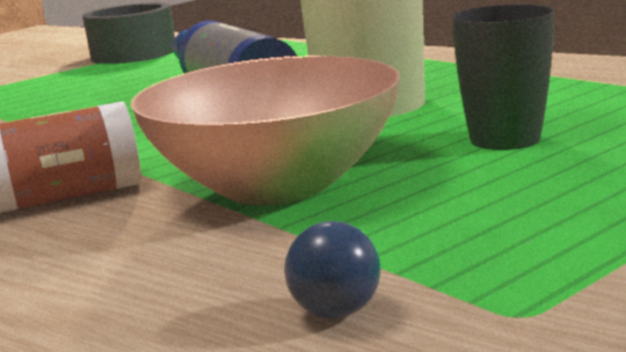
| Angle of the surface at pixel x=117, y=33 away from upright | 0° |
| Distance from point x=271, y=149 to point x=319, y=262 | 0.112 meters |
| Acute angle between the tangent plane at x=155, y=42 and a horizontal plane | 90° |
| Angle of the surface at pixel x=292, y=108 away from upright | 37° |
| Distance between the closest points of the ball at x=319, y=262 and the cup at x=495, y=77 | 0.195 meters |
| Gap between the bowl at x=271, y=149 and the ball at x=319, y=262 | 0.078 meters |
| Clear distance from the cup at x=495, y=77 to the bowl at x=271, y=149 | 0.047 meters |
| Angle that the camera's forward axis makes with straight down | 71° |
